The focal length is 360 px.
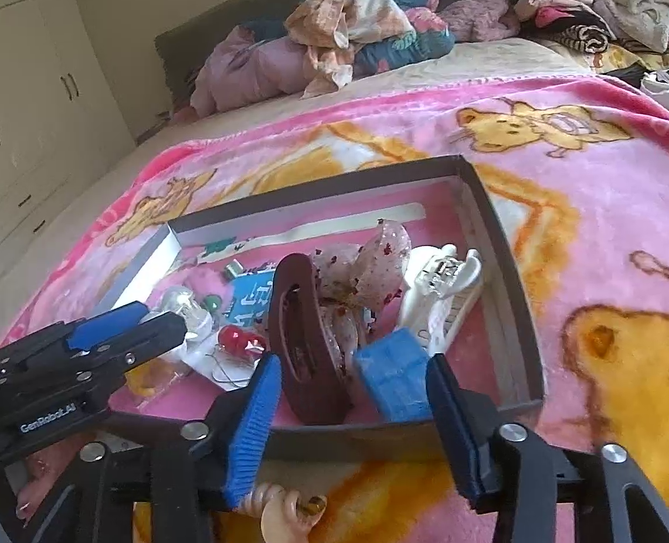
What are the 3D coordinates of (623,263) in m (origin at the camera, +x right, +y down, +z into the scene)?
(0.178, -0.005, 0.170)

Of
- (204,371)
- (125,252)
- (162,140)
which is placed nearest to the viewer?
(204,371)

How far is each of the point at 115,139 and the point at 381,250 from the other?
9.914ft

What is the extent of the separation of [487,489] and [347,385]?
102 mm

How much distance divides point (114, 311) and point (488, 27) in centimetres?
159.5

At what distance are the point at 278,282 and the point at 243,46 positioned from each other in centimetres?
184.6

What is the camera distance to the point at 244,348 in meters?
0.193

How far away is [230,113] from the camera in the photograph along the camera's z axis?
1276 millimetres

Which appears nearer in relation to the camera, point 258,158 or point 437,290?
point 437,290

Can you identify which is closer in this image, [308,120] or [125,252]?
[125,252]

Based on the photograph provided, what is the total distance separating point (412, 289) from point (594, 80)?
0.550 m

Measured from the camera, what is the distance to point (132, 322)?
20.3cm

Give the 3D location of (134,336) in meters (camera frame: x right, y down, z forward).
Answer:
(-0.098, 0.031, 0.154)

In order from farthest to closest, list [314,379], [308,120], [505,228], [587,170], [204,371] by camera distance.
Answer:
[308,120], [587,170], [505,228], [204,371], [314,379]

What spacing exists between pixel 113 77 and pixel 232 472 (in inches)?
124.95

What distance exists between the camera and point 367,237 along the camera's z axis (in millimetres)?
279

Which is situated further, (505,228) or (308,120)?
(308,120)

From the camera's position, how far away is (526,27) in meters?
1.121

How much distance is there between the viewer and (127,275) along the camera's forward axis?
29.5 cm

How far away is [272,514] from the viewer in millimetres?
118

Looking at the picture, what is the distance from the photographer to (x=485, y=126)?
15.36 inches

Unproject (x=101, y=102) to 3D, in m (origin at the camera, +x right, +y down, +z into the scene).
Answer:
(-1.873, -1.336, 2.197)

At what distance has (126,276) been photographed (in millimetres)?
294
